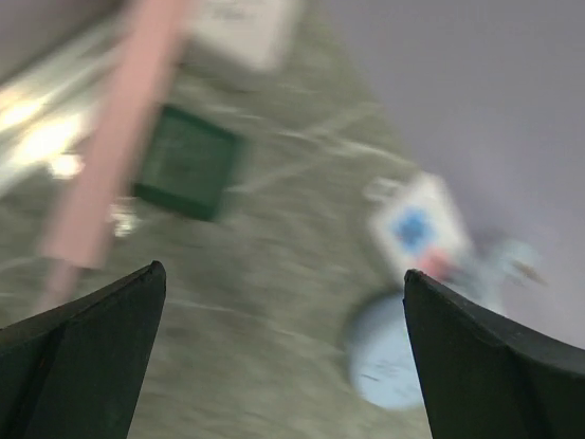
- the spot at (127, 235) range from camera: 0.288 meters
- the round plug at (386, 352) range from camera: 0.343 meters
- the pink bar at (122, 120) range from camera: 0.232 meters
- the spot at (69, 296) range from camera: 0.273 meters
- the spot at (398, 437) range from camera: 0.412 meters
